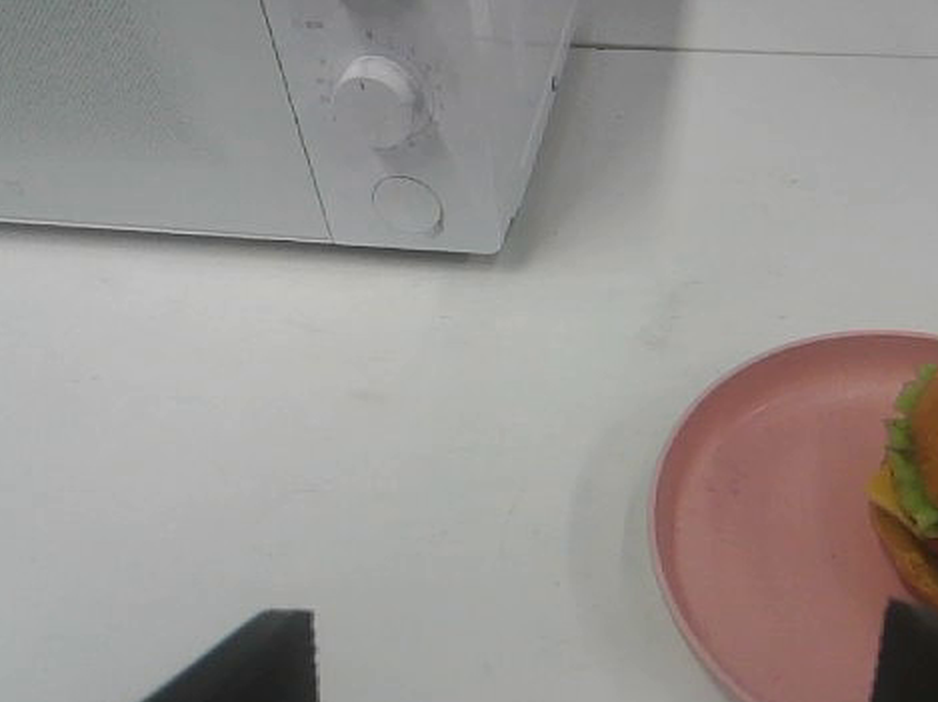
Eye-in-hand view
[INFO] the round pink plate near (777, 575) depth: 40.8 centimeters
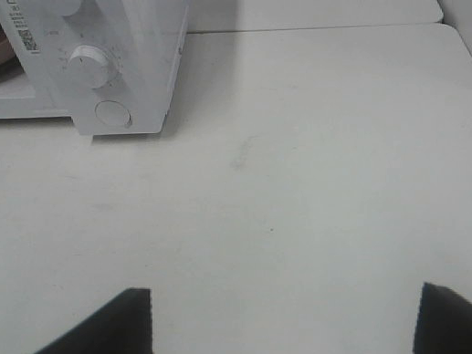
[INFO] the white microwave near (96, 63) depth: 43.2 centimeters
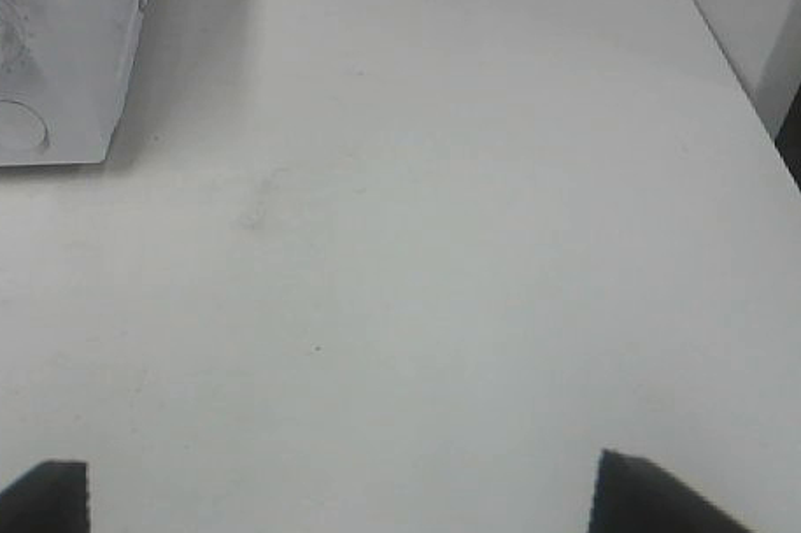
[INFO] the round button near (13, 125) depth: 49.6 centimeters
